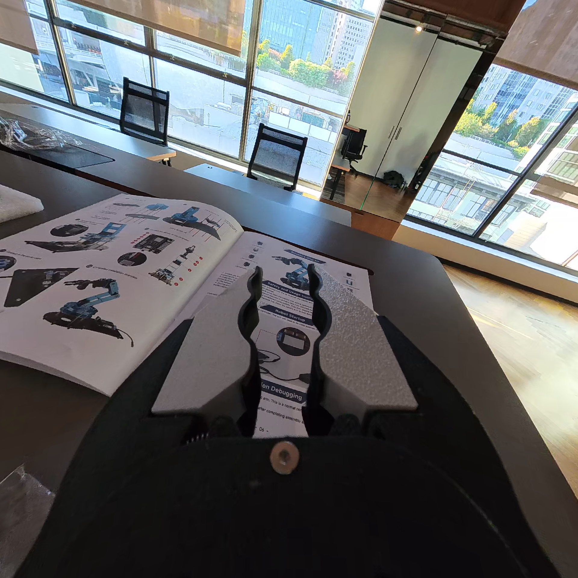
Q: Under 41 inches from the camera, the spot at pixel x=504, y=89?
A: Nope.
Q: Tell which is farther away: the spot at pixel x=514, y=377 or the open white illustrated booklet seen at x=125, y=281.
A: spot at pixel x=514, y=377
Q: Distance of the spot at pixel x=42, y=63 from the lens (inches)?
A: 123.6
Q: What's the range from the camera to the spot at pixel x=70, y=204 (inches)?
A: 13.0
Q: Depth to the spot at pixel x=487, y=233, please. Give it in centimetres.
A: 322.4
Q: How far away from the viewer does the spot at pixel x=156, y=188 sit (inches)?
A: 17.0
